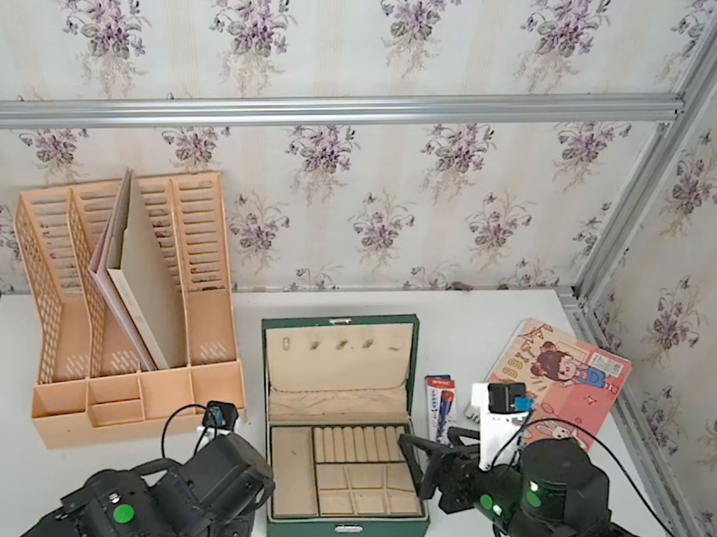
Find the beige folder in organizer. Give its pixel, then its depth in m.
(138, 277), 1.011 m
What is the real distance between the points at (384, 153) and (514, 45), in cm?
24.6
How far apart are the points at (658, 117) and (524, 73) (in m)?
0.225
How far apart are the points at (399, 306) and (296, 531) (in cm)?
52.3
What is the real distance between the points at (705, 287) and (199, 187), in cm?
82.8
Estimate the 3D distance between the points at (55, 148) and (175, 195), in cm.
21.7
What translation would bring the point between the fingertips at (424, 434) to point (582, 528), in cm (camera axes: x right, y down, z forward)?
8.4, 5.3, -20.7
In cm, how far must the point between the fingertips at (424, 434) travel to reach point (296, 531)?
25.5
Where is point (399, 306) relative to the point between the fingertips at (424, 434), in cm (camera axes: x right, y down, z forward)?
7.0, -18.6, 47.3
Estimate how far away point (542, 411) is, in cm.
105.6
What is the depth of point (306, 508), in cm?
89.7
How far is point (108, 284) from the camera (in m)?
0.852
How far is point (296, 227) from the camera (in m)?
1.162
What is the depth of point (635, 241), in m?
1.143
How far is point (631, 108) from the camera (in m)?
0.962
